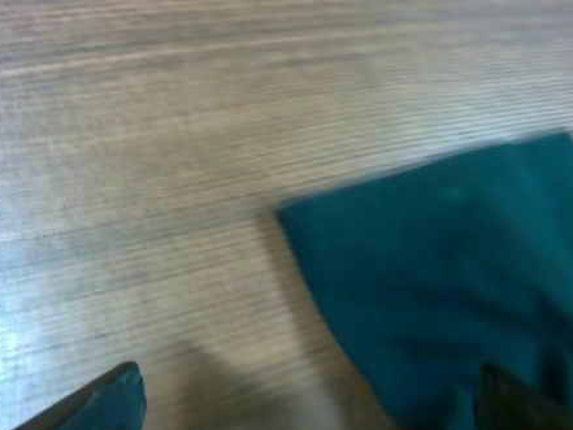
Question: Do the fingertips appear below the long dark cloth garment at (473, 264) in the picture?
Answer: Yes.

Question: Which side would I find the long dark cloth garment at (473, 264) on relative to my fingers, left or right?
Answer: My answer: right.

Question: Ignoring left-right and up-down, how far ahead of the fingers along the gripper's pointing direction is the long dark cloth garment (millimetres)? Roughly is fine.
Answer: Something like 59mm.

